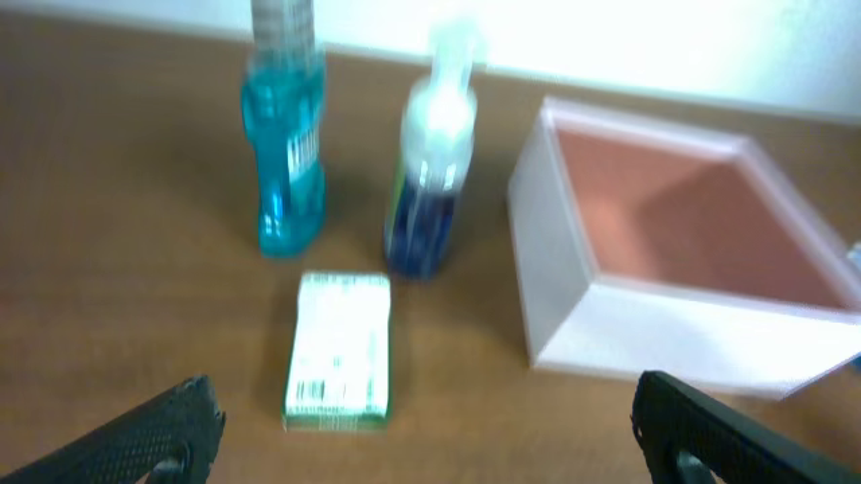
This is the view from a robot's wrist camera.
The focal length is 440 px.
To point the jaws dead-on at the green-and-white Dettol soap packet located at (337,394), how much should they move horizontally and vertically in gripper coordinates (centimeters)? It's 5.0 centimeters to the left and 9.9 centimeters down in the gripper's frame.
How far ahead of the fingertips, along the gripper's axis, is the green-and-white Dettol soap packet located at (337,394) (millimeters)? Looks like 99 millimeters.
